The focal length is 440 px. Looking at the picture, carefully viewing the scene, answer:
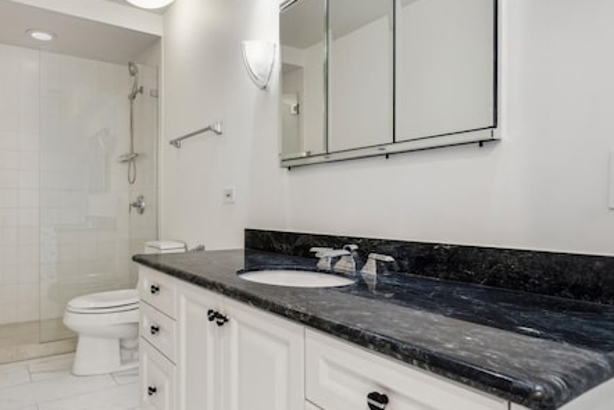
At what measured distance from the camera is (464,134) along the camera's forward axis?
49.6 inches

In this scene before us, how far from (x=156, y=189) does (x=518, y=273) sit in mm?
2569

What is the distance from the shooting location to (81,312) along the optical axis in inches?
90.7

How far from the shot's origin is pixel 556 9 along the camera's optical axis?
43.3 inches

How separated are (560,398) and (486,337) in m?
0.19

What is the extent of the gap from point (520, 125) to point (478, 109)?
121mm

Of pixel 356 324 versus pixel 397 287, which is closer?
pixel 356 324

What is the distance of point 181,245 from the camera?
2684mm

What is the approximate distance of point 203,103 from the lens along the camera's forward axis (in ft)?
8.45

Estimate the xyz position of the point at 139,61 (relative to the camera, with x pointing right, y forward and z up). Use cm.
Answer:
(-135, 345, 115)

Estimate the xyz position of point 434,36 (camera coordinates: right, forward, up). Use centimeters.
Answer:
(37, 136, 49)

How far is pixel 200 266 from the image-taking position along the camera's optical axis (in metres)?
1.45

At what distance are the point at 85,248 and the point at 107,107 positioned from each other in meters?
1.05

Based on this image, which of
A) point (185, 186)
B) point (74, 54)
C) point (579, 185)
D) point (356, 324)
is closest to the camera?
point (356, 324)

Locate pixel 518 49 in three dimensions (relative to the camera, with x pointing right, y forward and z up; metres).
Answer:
(0.52, 1.17, 0.38)

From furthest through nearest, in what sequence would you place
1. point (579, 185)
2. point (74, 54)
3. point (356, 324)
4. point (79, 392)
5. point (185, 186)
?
1. point (74, 54)
2. point (185, 186)
3. point (79, 392)
4. point (579, 185)
5. point (356, 324)

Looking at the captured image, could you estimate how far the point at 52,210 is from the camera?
9.60 feet

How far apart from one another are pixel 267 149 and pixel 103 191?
1719mm

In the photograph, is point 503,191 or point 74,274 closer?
point 503,191

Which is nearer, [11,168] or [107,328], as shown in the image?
[107,328]

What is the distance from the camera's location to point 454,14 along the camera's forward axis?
4.28 feet

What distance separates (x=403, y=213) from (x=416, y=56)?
1.59 feet

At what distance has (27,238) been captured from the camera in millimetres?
3191
